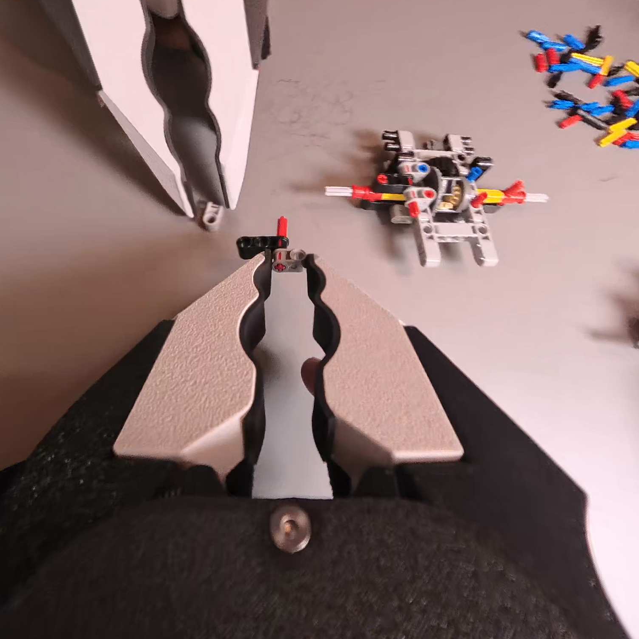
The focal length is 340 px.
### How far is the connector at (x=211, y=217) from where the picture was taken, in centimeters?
About 17.7 centimeters

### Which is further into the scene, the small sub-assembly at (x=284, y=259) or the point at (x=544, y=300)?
The point at (x=544, y=300)

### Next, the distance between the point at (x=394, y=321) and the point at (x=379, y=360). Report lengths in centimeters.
About 1.6 centimeters

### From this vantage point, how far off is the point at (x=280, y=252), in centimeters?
About 14.6 centimeters

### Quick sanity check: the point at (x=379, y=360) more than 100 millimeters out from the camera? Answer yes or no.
No

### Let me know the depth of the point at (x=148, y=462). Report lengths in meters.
About 0.062 meters

